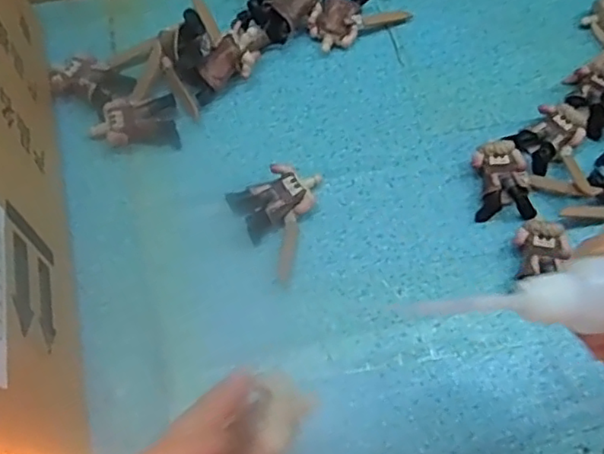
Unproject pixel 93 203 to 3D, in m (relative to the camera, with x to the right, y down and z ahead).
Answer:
(-0.135, -0.015, 0.392)

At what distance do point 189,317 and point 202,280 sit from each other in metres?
0.024

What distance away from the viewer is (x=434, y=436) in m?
0.334

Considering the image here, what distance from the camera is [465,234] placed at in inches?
15.46

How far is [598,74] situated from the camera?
43.8cm

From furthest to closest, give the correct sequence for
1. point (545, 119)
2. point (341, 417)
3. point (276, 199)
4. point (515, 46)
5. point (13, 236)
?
point (515, 46)
point (545, 119)
point (276, 199)
point (341, 417)
point (13, 236)

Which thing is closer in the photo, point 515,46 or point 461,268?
point 461,268

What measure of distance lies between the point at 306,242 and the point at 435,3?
0.243 metres

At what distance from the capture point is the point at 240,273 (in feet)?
1.228

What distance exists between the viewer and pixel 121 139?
0.399 metres

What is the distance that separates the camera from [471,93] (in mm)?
448

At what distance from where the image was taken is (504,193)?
399mm

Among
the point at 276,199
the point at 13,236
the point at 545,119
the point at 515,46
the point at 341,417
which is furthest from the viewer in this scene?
the point at 515,46

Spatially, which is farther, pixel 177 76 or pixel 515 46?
pixel 515 46

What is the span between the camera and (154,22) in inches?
18.57

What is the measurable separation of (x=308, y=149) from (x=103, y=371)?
0.194m

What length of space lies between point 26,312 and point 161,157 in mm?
170

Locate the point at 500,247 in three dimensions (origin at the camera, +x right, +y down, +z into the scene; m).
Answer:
(0.128, 0.013, 0.389)

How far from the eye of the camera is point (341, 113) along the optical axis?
435 mm

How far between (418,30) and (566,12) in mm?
127

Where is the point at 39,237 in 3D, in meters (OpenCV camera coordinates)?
(-0.134, 0.005, 0.309)

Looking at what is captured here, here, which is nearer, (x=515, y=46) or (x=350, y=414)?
(x=350, y=414)

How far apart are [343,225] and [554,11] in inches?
10.63
